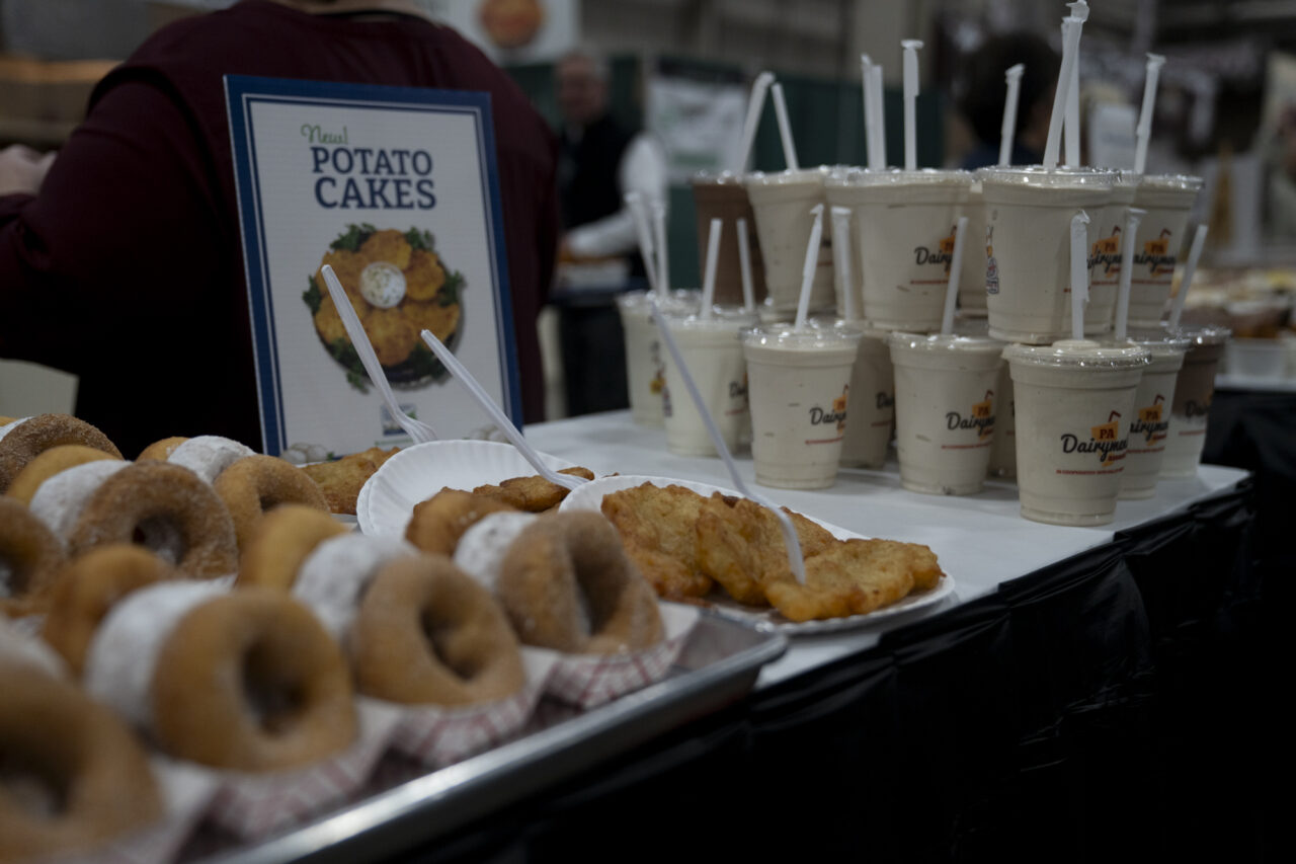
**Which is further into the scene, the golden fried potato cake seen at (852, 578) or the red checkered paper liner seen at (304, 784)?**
the golden fried potato cake

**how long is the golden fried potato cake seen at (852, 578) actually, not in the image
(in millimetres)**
91 millimetres

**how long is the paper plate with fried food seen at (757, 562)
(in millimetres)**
212 millimetres

